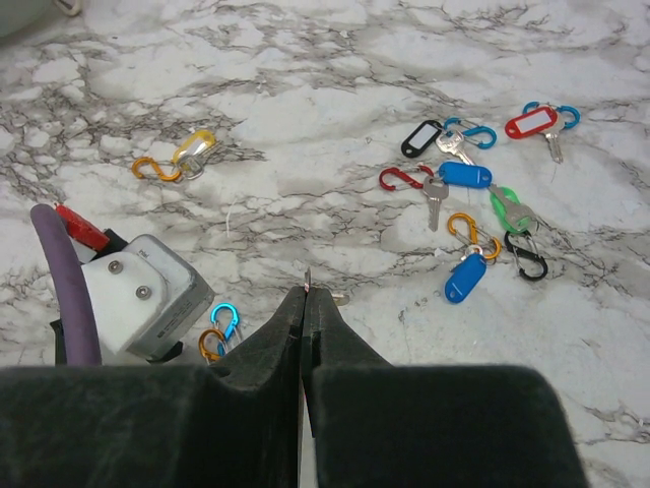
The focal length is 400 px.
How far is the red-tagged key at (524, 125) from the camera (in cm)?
36.4
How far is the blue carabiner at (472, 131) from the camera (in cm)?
38.5
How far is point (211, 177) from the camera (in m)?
0.396
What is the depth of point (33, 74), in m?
0.468
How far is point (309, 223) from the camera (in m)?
0.369
